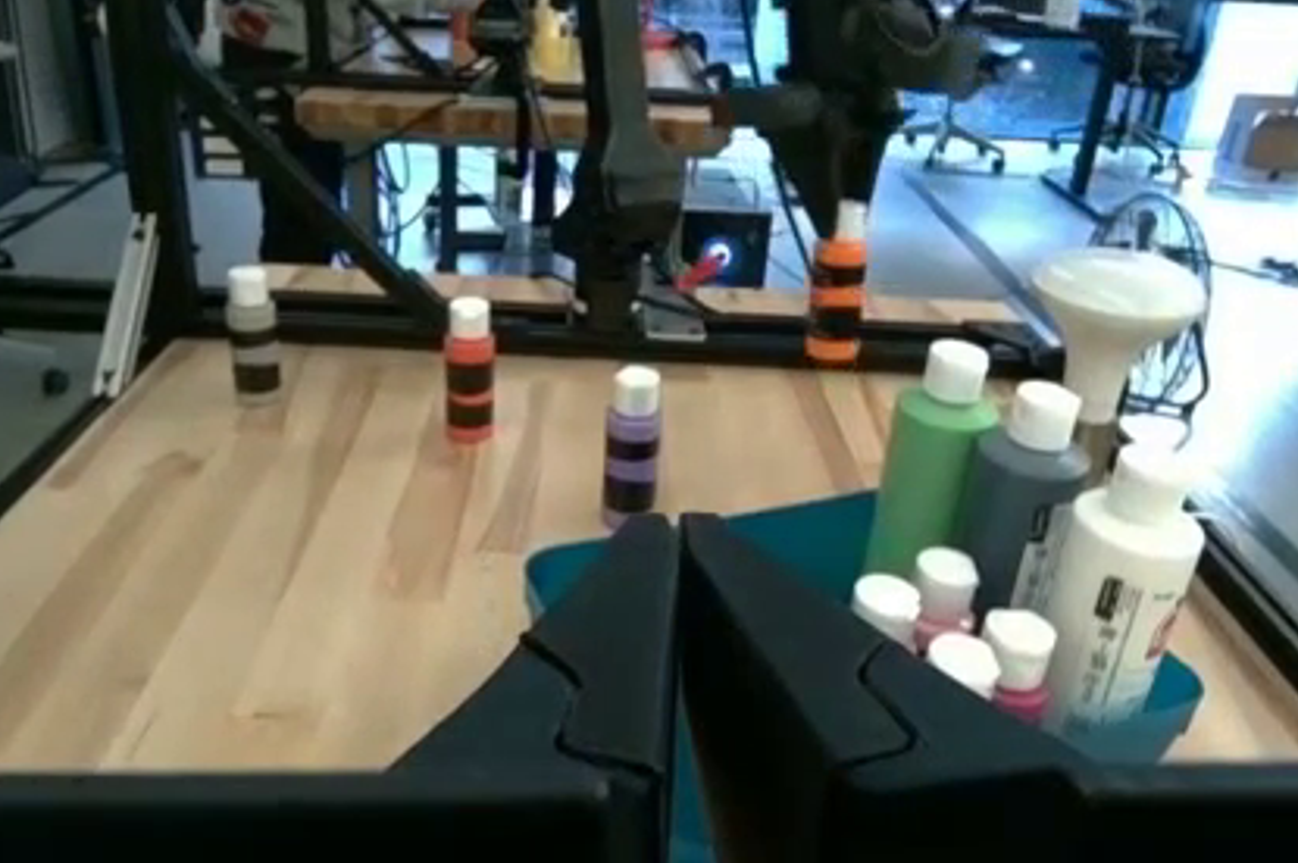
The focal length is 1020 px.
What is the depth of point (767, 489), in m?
0.679
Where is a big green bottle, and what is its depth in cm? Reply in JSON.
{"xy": [949, 414], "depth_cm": 48.0}
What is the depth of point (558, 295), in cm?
94.5
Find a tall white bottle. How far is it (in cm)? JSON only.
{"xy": [1136, 539], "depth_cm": 39.2}
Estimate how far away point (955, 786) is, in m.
0.048
